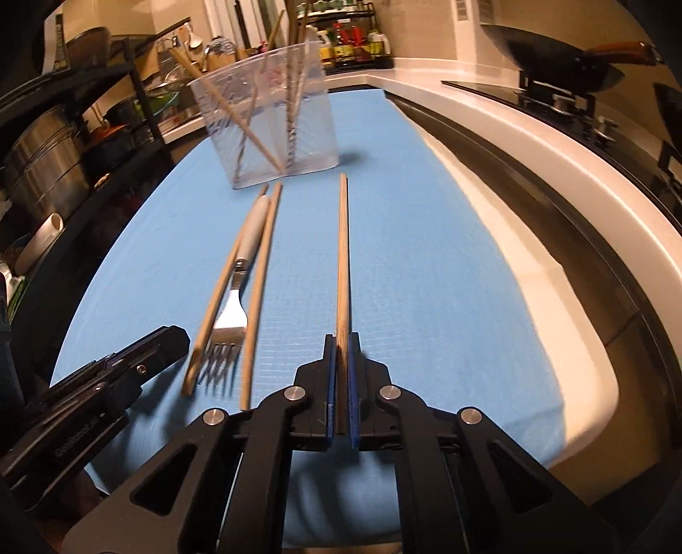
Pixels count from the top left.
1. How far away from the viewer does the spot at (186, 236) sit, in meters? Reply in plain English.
0.244 m, roughly.
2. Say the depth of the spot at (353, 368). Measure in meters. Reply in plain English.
It's roughly 0.095 m from the lens.
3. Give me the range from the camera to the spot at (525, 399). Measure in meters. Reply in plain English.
Depth: 0.094 m.
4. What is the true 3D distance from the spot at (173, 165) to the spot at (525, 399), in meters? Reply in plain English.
Close to 1.159 m.
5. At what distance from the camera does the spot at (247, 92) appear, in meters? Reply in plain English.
Close to 0.212 m.
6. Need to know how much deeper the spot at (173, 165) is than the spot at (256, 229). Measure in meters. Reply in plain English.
My estimate is 0.605 m.
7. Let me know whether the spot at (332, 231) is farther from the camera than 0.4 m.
No.
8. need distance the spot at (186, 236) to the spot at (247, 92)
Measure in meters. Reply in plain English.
Just about 0.169 m.
